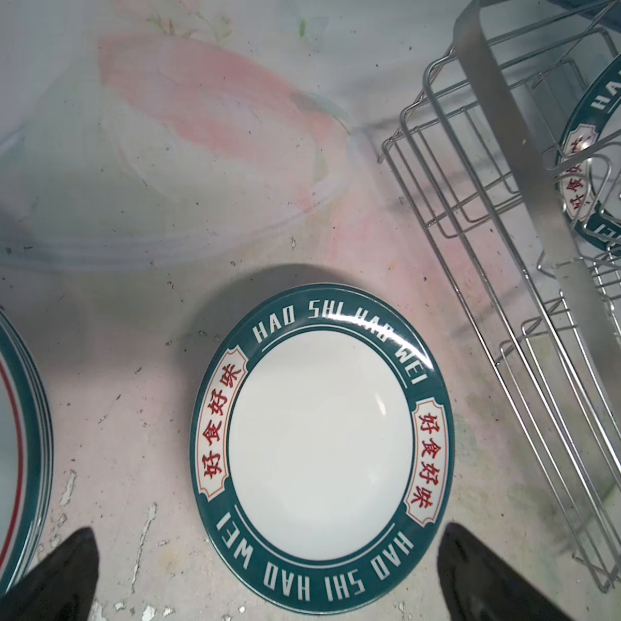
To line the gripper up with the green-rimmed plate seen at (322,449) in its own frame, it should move 0.040 meters right and 0.078 meters down.
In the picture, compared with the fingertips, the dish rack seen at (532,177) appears higher.
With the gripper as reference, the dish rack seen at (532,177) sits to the right.
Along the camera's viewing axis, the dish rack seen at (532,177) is 0.167 meters out.
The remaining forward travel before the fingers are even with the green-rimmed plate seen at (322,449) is 0.115 meters.
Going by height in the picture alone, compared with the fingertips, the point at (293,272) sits higher.
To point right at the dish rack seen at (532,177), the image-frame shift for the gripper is up.
